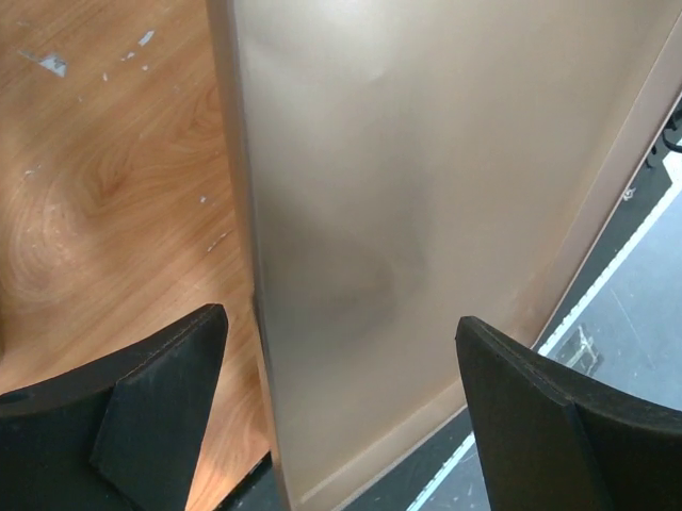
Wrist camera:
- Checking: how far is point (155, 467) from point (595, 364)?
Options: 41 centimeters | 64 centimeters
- 41 centimeters
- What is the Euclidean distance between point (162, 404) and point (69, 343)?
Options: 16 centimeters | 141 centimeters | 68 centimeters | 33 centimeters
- 16 centimeters
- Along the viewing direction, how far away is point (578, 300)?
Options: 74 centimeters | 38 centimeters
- 38 centimeters
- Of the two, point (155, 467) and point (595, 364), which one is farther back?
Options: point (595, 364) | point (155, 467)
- point (595, 364)
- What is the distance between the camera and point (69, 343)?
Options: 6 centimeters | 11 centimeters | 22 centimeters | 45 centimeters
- 22 centimeters
